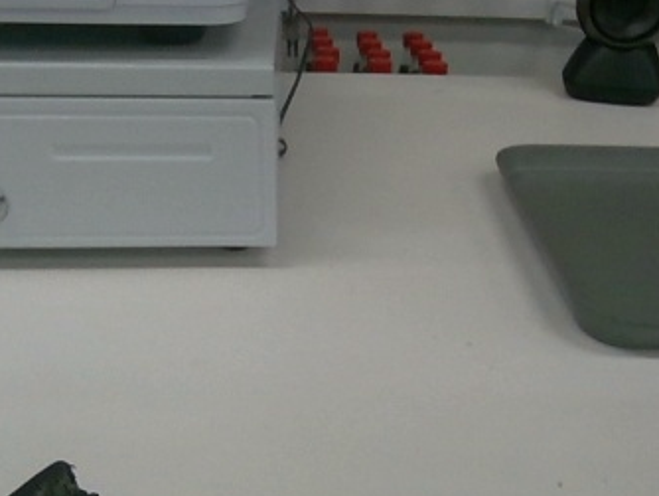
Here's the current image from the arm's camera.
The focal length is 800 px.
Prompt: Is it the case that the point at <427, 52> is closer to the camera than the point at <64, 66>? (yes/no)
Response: No

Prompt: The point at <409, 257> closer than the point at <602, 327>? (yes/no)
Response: No

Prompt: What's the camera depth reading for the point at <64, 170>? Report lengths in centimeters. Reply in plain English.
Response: 41.3 cm.

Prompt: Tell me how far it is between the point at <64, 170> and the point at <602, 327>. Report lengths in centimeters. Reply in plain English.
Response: Straight line: 28.1 cm.

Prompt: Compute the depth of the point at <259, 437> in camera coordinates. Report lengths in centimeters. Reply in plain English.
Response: It's about 31.4 cm away.

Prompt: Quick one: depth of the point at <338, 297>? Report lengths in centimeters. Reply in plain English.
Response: The point at <338, 297> sits about 41.9 cm away.

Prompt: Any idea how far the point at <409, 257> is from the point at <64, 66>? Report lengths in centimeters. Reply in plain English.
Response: Estimated: 21.0 cm.

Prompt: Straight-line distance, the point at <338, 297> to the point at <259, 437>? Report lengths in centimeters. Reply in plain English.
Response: Just about 12.1 cm.

